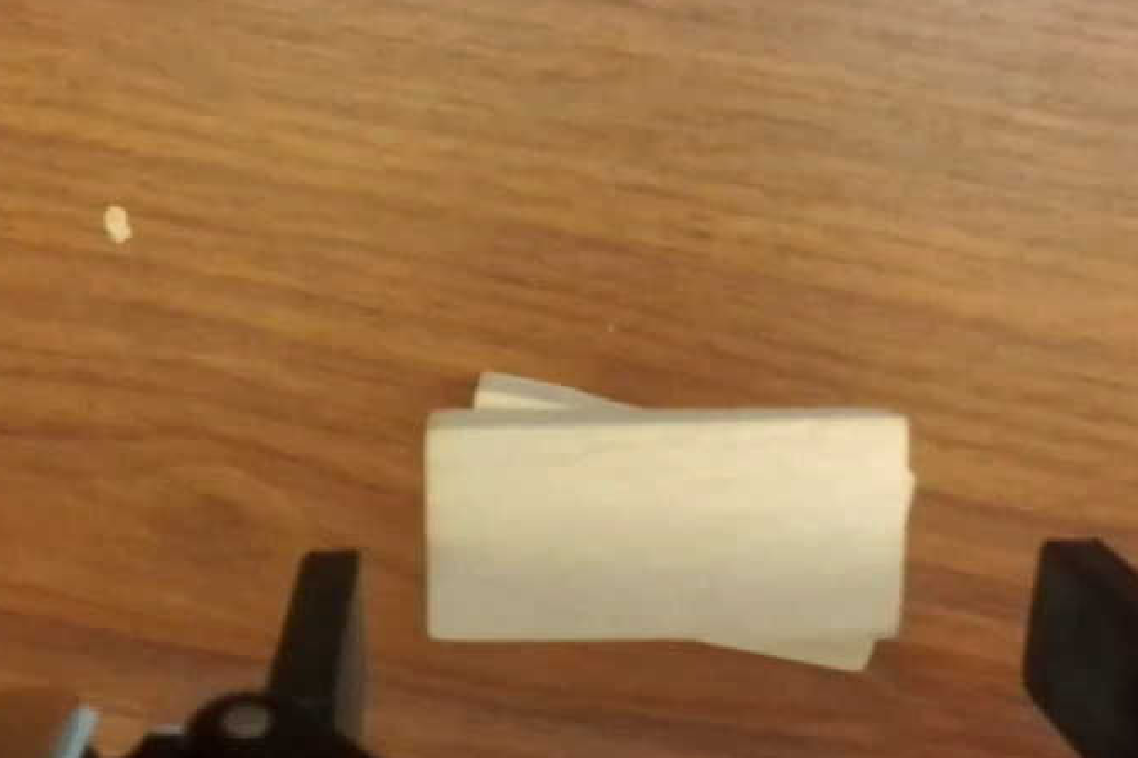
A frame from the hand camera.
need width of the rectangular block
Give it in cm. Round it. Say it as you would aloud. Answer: Three centimetres
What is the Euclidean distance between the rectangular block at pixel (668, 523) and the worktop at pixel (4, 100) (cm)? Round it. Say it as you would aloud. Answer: Thirteen centimetres
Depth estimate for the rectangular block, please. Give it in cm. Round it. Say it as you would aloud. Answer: Eighteen centimetres
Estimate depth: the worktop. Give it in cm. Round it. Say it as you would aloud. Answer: Twenty centimetres
